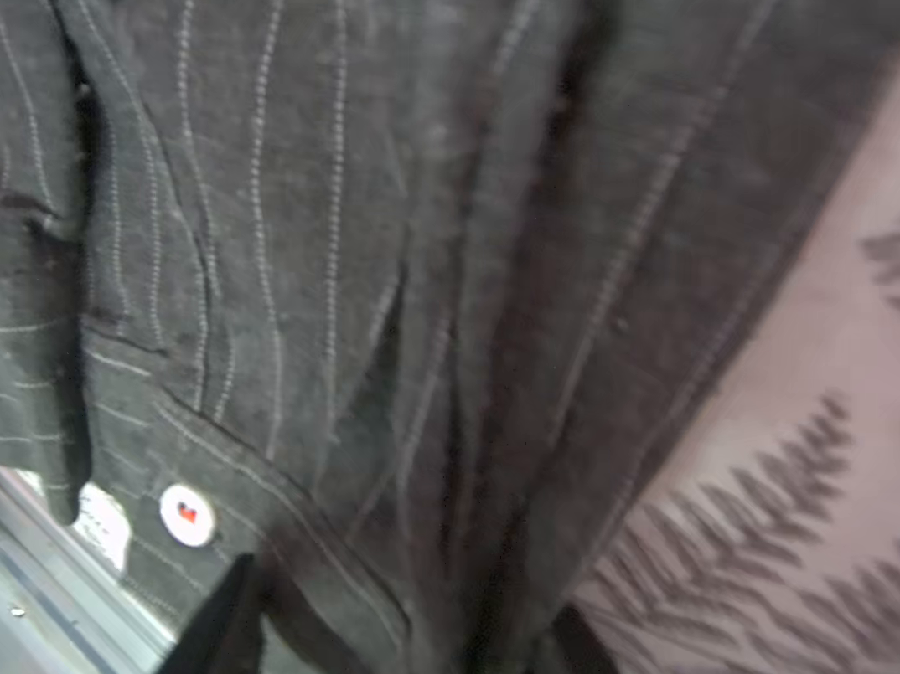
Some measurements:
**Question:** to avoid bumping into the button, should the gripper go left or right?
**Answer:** Right

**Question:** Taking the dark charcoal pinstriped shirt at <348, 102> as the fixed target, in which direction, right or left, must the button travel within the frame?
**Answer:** Right

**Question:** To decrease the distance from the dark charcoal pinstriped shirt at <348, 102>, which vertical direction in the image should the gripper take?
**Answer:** Up

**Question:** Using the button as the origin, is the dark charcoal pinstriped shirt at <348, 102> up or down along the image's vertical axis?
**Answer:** Up

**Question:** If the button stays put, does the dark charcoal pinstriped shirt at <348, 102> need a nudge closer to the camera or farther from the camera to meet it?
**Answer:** Farther

